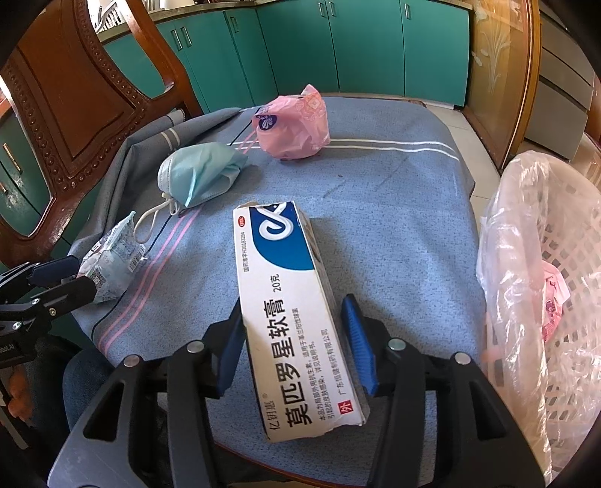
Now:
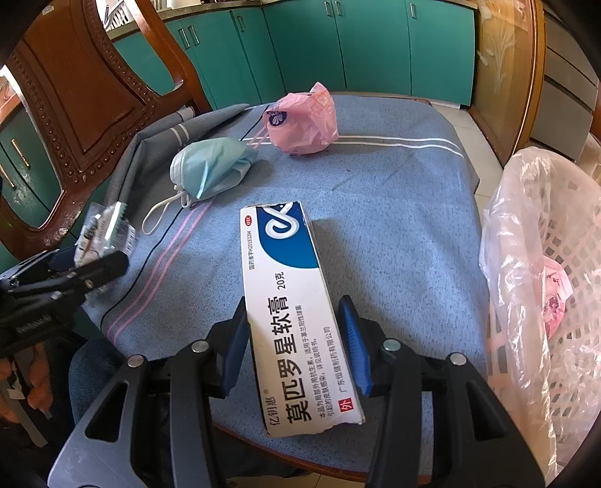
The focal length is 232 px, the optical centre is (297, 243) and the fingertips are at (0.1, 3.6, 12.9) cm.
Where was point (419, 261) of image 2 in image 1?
[413, 273]
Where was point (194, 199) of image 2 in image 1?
[182, 206]
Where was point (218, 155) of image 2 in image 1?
[206, 161]
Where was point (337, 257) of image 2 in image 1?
[328, 268]
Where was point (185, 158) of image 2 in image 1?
[173, 165]
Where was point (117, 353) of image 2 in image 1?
[109, 365]
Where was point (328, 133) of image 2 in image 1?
[319, 138]
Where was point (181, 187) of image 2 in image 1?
[169, 195]
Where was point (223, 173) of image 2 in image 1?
[212, 180]
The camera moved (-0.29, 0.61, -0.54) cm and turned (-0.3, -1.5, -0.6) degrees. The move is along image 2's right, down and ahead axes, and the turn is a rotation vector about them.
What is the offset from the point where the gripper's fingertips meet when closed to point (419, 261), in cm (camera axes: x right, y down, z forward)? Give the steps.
Same point in image 1: (413, 273)
Lens distortion: too large to triangulate
Depth by eye ≈ 12.6 cm
Right of the camera ≈ 7.3 cm
Down from the camera ≈ 1.1 cm
From the fingertips = (right, down, depth) - fingertips = (7.3, 1.1, 12.6) - (0.1, 3.6, 12.9) = (7.2, -2.5, -0.3) cm
Would the fingertips close on that exact spot? no
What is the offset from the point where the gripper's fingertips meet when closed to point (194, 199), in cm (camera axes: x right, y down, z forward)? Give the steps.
Same point in image 1: (182, 206)
Lens distortion: too large to triangulate
Depth by eye ≈ 20.6 cm
Right of the camera ≈ -10.1 cm
Down from the camera ≈ -4.3 cm
From the fingertips = (right, down, depth) - fingertips = (-10.1, -4.3, 20.6) - (0.1, 3.6, 12.9) = (-10.2, -7.9, 7.7) cm
Would the fingertips close on that exact spot? no
